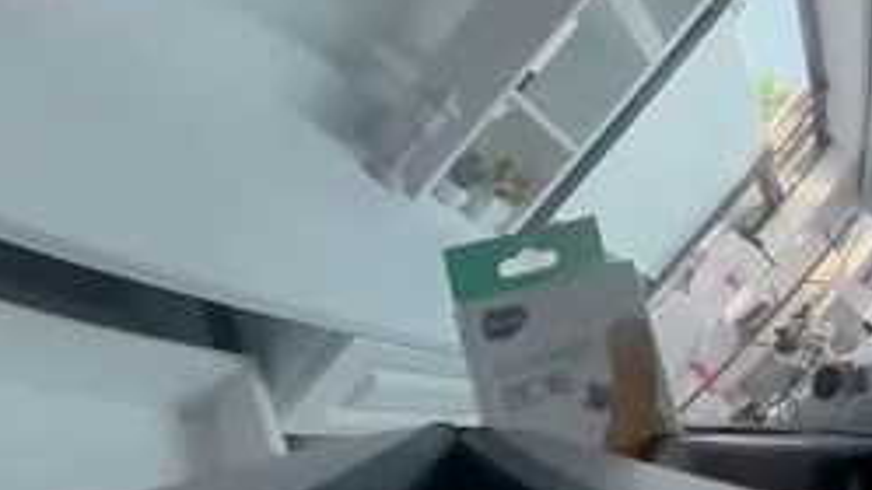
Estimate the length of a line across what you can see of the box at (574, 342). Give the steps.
Actual span ≈ 7.0 cm
Endpoints: (467, 369), (651, 323)
Span in pixels = √((651 - 467)² + (369 - 323)²) = 190 px
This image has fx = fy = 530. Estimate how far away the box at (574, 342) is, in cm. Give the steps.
Depth = focal length · actual span / span in pixels = 530 · 7.0 / 190 = 19.5 cm
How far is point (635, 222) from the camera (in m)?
2.738
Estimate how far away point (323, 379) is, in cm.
46.8
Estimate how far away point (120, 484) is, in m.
0.358
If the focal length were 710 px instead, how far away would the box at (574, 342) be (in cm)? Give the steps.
Depth = focal length · actual span / span in pixels = 710 · 7.0 / 190 = 26.2 cm
